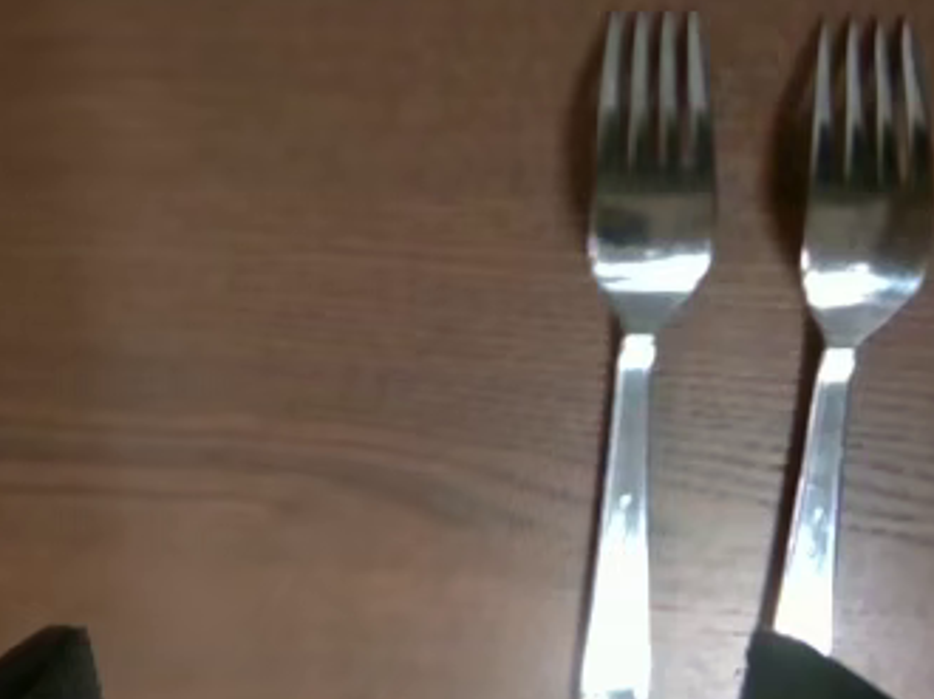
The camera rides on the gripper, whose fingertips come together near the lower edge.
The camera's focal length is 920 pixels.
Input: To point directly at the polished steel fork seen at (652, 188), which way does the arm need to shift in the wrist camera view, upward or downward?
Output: Up
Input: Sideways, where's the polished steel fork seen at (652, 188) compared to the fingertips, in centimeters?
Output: 5.3 cm right
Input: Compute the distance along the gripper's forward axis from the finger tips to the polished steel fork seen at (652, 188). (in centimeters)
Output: 12.6 cm
